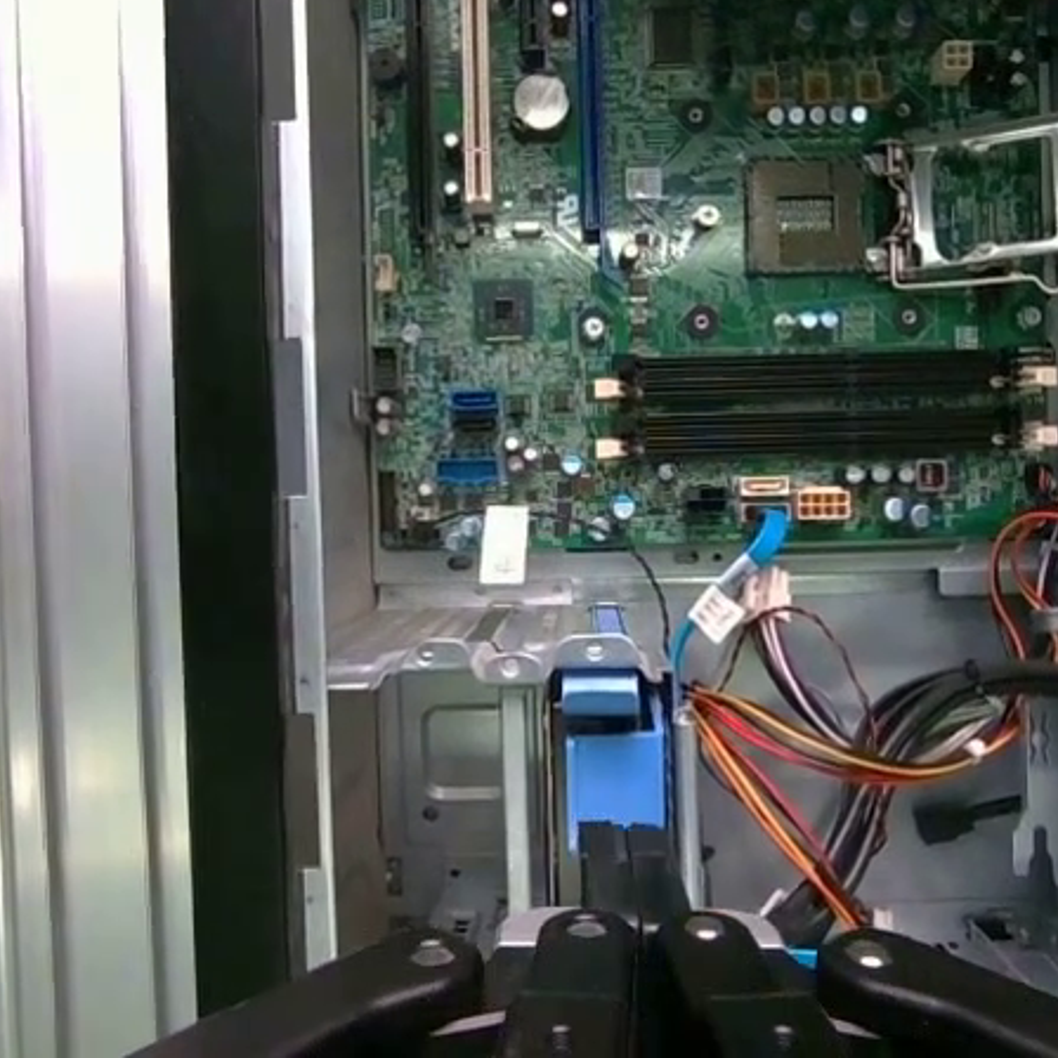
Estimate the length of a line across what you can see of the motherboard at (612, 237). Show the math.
Actual size ≈ 23.6 cm
Endpoints: (369, 237), (1016, 237)
Size in the image = 1016 − 369 = 647 px
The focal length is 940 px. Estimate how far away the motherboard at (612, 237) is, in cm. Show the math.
Depth = focal length × actual size ÷ size in the image = 940 × 23.6 ÷ 647 = 34.3 cm
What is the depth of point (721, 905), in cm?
35.5
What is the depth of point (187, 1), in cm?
18.3
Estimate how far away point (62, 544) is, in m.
0.363
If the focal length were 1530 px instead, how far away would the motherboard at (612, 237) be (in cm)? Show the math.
Depth = focal length × actual size ÷ size in the image = 1530 × 23.6 ÷ 647 = 55.8 cm
